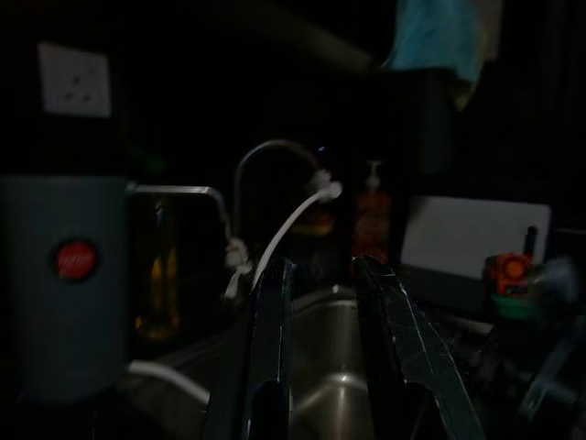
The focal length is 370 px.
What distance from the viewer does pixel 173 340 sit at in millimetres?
542

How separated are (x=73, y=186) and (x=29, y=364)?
202 millimetres

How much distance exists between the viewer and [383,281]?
0.289ft

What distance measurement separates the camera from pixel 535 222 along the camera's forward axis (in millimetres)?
792

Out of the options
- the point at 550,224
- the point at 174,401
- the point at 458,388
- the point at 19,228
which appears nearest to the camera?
the point at 458,388

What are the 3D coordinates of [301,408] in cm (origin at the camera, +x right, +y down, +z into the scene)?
(0.4, 34.8, 66.8)

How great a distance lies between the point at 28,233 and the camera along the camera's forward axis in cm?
35.6

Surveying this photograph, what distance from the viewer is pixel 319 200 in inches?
25.73

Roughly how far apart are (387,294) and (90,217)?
367 millimetres

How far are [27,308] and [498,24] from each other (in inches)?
36.53

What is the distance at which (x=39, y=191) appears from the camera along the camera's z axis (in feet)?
1.14

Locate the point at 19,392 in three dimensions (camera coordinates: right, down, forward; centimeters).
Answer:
(-31.0, 19.4, 40.1)

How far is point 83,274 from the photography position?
0.38m

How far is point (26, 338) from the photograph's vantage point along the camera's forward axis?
1.247 feet

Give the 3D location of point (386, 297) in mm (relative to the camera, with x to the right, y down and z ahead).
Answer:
(20, 18, 82)

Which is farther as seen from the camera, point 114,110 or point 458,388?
point 114,110

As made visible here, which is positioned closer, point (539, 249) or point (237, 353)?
point (237, 353)

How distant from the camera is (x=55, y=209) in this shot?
13.85 inches

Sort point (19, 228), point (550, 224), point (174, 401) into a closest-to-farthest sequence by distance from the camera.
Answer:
point (19, 228)
point (174, 401)
point (550, 224)

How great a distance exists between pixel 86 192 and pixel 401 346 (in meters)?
0.37

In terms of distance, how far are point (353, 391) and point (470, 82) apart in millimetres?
630

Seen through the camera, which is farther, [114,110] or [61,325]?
[114,110]

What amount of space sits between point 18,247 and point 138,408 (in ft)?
0.69
